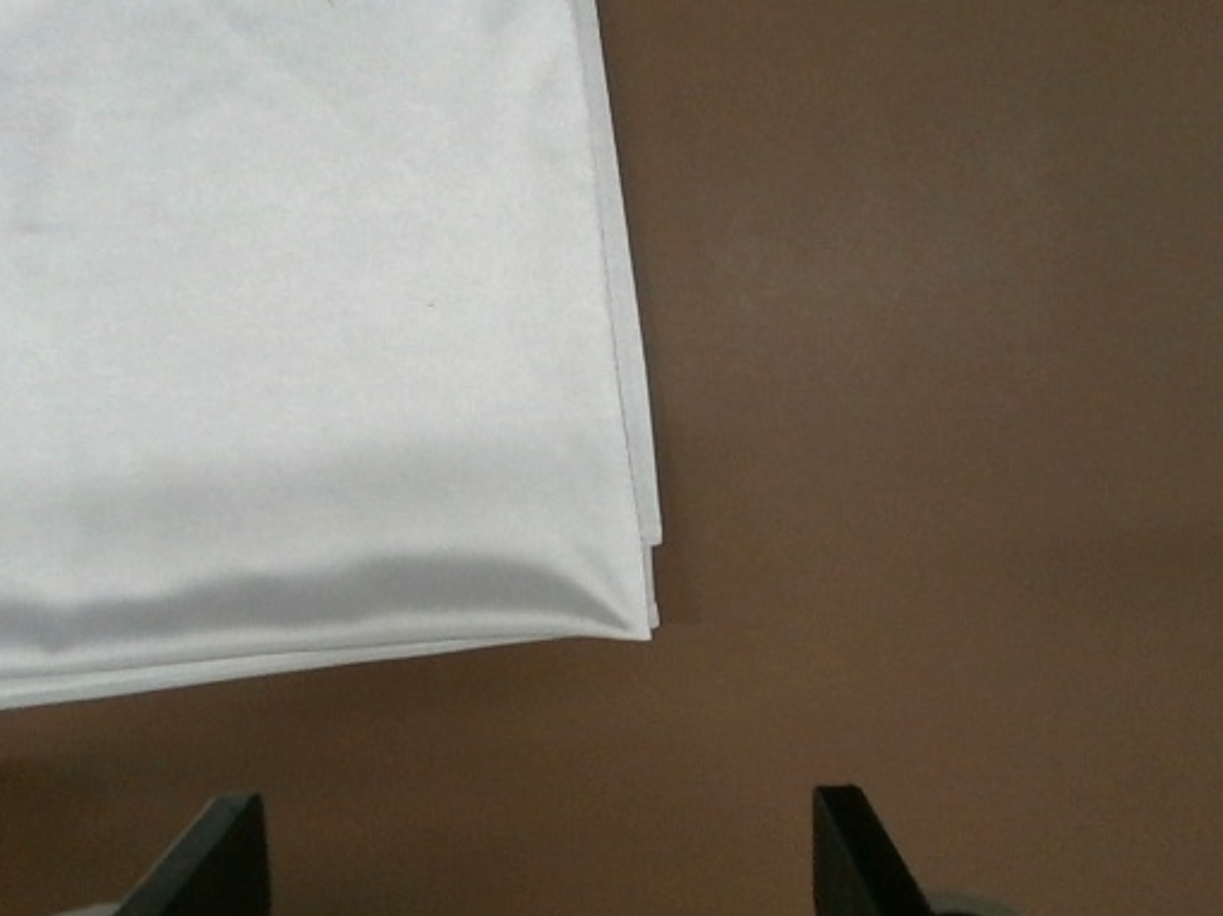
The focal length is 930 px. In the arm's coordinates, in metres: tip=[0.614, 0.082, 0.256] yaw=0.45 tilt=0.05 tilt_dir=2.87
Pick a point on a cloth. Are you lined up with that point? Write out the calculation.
Cloth: pixel (241, 341)
Spot straight below the gripper: (595, 554)
Error right in the picture ≈ -0.156 m
Error up in the picture ≈ 0.094 m
Picture right, in the arm's axes = (cos(yaw), sin(yaw)) = (cos(0.45), sin(0.45)) = (0.900, 0.435)
Picture up, in the arm's axes = (-sin(yaw), cos(yaw)) = (-0.435, 0.900)
Move = error right × picture right + error up × picture up = -0.156 × (0.900, 0.435) + 0.094 × (-0.435, 0.900) = (-0.181, 0.017) m
Goal = tip + move = (0.614, 0.082) + (-0.181, 0.017) = (0.433, 0.099) m
Distance to move = √((-0.181)² + 0.017²) = 0.182 m
Lined up (within 0.02 m)? 0.182 ≥ 0.02, so no
